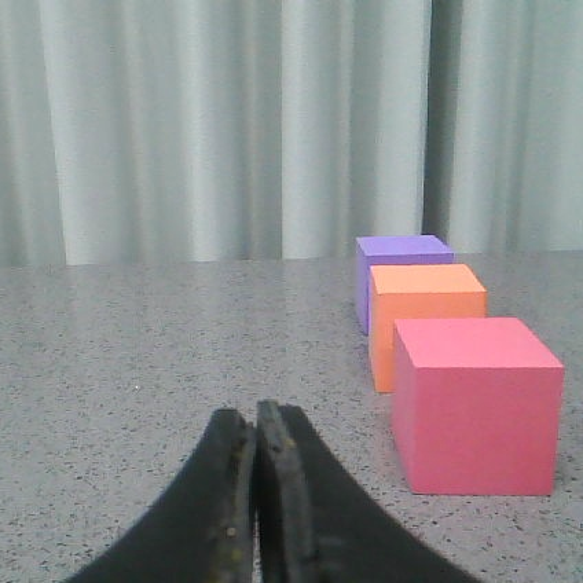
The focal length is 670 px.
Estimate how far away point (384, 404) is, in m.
0.381
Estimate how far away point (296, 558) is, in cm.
7.9
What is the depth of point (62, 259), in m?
0.726
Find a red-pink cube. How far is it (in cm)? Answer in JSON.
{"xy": [477, 381], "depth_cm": 27.9}
